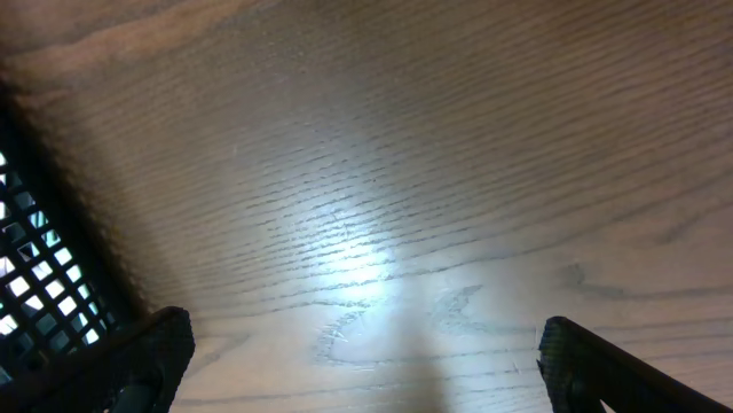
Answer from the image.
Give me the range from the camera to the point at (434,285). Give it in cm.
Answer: approximately 23.1 centimetres
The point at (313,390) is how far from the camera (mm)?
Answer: approximately 278 millimetres
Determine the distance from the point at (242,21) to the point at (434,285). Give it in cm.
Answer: approximately 18.1 centimetres
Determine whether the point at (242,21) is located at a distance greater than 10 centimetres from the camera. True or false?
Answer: true
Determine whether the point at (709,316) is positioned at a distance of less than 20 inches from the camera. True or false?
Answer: true
